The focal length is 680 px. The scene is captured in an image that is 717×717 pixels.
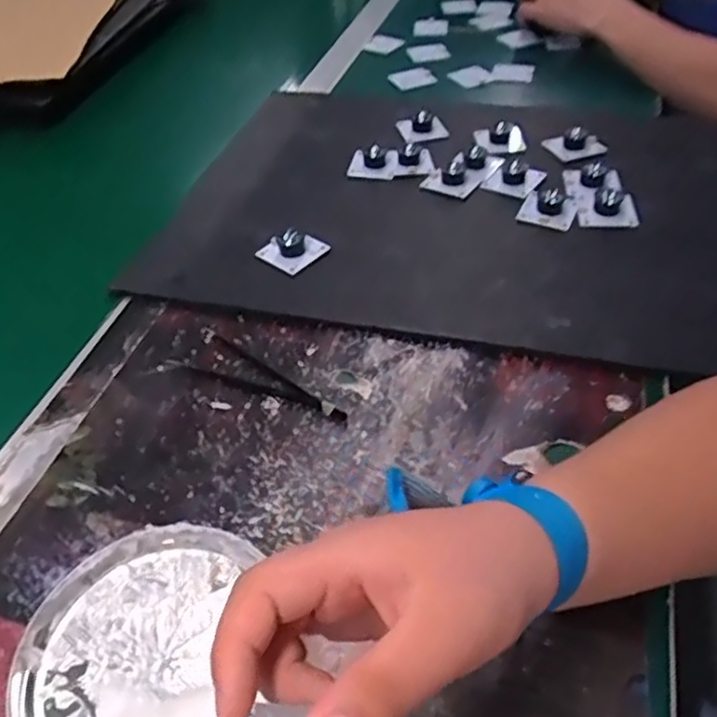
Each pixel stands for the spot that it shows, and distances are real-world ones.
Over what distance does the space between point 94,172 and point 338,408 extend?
0.573 meters

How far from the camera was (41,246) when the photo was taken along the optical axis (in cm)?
87.9

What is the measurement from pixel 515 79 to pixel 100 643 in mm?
685

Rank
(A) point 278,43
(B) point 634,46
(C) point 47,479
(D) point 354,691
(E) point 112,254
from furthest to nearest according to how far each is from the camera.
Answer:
1. (A) point 278,43
2. (E) point 112,254
3. (B) point 634,46
4. (C) point 47,479
5. (D) point 354,691

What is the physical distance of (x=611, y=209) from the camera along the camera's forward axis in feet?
1.786

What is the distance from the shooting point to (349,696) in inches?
7.49

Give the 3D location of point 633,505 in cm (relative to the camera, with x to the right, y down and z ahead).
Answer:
(12.1, 6.5, 30.2)

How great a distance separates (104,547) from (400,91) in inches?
23.99

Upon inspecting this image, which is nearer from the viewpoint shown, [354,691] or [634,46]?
[354,691]

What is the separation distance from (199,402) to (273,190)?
250 millimetres

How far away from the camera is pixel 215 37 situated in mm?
1053

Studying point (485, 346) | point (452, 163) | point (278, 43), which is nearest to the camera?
point (485, 346)

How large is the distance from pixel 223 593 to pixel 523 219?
0.372m

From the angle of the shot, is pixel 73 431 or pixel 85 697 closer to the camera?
pixel 85 697

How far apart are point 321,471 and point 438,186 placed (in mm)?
308

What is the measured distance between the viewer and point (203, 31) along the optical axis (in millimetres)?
1055

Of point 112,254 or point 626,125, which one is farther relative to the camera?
point 112,254

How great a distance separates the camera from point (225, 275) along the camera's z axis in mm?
524

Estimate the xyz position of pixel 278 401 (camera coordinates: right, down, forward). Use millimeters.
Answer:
(-51, 28, 436)

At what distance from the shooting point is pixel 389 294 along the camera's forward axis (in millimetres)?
496

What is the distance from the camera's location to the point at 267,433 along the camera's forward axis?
420 millimetres

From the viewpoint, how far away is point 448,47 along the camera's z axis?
0.842 meters

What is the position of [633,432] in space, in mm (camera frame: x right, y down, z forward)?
(129, 35, 321)
